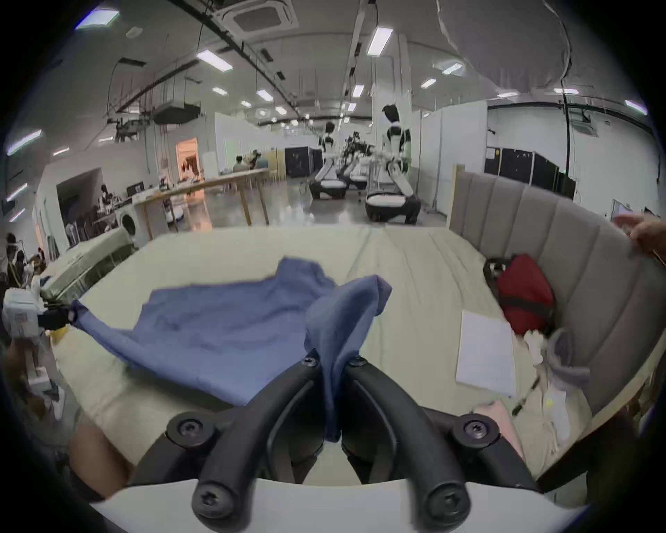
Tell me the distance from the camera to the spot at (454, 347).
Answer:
Close to 34.9 centimetres.
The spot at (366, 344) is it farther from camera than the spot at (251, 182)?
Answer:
nope
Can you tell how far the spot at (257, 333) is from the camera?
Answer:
It's about 40.0 centimetres away.
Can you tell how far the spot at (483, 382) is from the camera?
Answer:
Around 25.9 centimetres.
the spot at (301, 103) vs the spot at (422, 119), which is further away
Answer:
It's the spot at (301, 103).
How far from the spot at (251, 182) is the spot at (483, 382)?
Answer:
Just about 707.2 centimetres.
